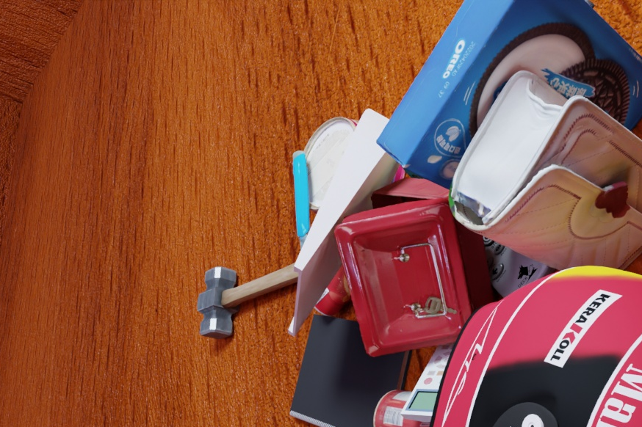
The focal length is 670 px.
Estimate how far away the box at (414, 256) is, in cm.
74.8
